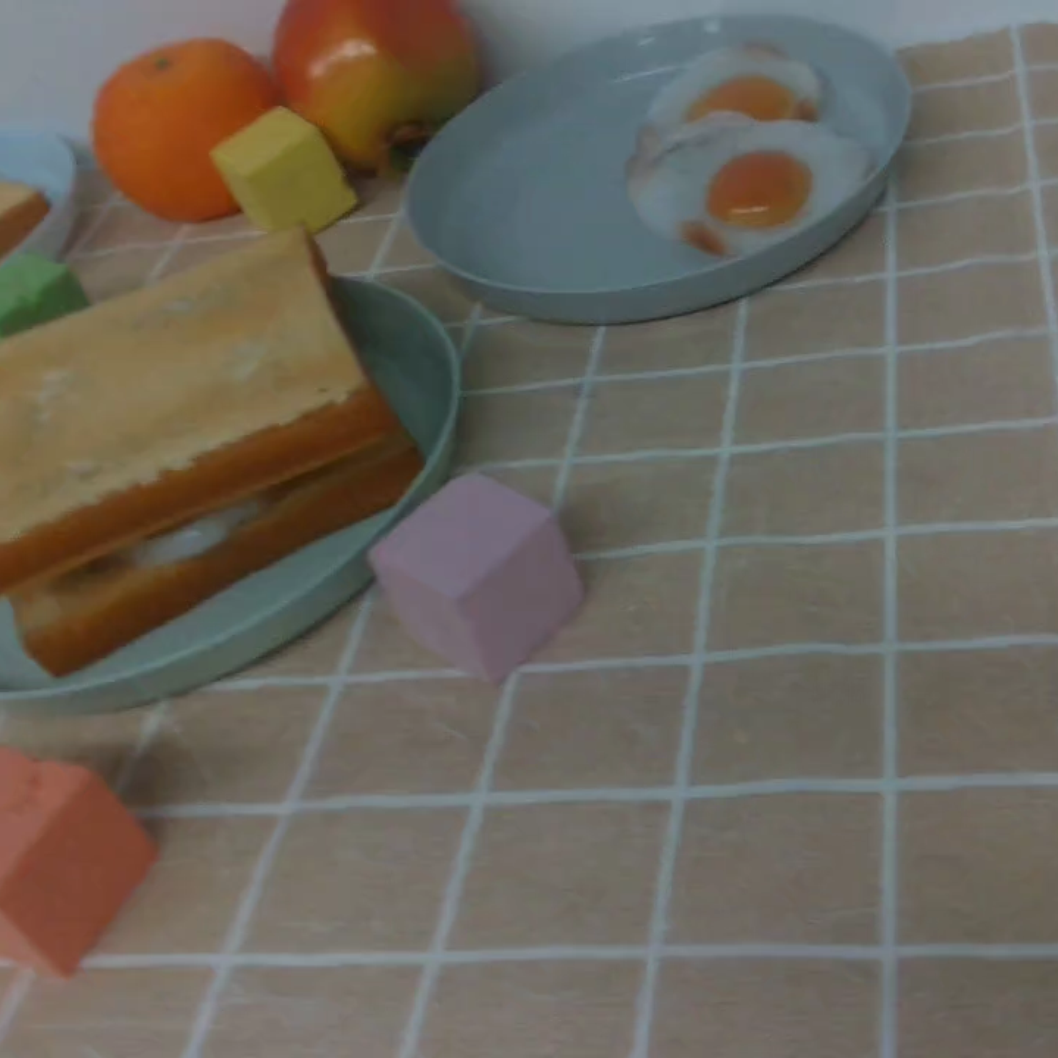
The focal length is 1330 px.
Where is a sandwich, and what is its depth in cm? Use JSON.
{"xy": [180, 435], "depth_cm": 36.3}
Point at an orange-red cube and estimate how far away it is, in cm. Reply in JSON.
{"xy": [16, 861], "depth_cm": 28.4}
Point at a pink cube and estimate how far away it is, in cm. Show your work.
Pixel: (473, 567)
Edges: (421, 506), (542, 642)
Span in the image = sqrt((542 - 421)^2 + (642 - 506)^2) = 182 px
Real span ≈ 4.7 cm
Distance = focal length * real span / span in the image = 1330 * 4.7 / 182 = 34.3 cm
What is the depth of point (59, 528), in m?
0.35
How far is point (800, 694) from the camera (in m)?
0.32
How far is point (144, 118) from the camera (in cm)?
52.3
